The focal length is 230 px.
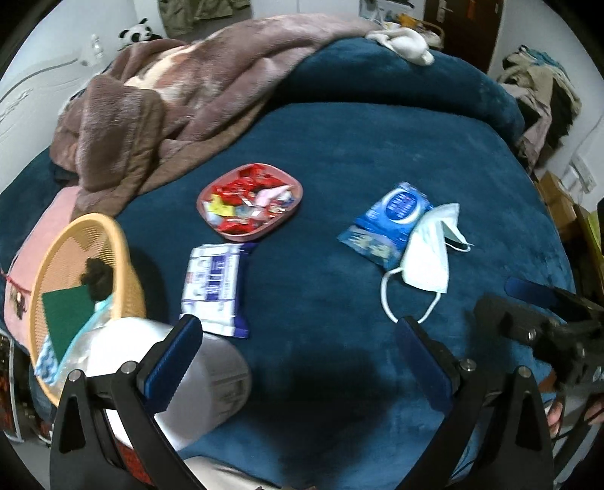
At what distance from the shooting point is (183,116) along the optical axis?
0.397 metres

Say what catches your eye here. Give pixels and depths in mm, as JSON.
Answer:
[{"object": "blue wipes packet", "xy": [389, 218], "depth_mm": 286}, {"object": "dark blue plush bedspread", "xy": [339, 150], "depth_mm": 409}]

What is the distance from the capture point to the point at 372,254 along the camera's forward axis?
0.882 ft

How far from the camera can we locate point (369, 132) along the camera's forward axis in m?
0.444

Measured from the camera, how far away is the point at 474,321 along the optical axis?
22.9 cm

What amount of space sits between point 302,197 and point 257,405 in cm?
29.2

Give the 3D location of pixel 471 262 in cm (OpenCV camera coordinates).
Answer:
(24.8, 1.7, 27.2)

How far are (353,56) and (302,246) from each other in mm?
538

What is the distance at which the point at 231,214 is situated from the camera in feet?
1.016

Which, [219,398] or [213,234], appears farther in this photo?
[213,234]

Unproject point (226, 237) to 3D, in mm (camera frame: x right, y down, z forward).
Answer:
(-99, -19, 297)

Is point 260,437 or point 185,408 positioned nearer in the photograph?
point 185,408

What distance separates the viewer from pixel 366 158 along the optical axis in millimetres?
395

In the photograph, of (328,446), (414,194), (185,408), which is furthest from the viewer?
(414,194)

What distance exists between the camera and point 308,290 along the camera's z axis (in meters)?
0.274

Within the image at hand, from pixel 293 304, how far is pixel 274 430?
15.1cm

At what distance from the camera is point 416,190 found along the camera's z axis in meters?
0.318

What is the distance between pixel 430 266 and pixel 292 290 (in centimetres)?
17.0
